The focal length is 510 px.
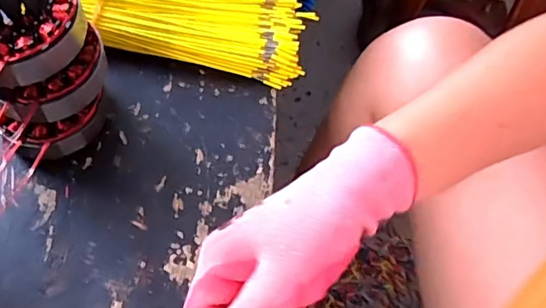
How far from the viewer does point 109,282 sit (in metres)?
0.334

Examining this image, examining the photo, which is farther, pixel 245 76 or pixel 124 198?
pixel 245 76

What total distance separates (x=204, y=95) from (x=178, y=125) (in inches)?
1.41

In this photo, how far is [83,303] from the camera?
32.6 cm

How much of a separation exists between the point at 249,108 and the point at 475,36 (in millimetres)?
213

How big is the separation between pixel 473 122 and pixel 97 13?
28.7 centimetres

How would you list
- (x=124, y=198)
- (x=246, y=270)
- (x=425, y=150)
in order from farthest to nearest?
(x=124, y=198) > (x=425, y=150) > (x=246, y=270)

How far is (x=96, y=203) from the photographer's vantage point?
0.361 meters

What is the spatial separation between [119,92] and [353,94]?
231 millimetres

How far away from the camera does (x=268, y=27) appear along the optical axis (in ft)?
1.413

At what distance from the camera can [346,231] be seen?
0.267 meters

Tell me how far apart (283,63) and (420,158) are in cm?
14.7

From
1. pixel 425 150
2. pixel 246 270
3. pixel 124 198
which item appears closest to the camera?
pixel 246 270

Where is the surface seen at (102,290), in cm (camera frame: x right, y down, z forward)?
(-11.3, 9.0, 33.1)

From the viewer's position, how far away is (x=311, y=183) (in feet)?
0.929

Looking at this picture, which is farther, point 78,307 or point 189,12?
point 189,12

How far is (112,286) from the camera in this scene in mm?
333

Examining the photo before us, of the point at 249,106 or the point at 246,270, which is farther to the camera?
the point at 249,106

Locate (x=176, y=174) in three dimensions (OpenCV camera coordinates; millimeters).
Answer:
(-73, 15, 379)

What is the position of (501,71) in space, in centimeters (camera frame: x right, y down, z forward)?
(13.0, -4.9, 32.6)

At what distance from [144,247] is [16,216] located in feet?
0.323

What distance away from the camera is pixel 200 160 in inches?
15.22

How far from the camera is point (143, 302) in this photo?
33.1 centimetres
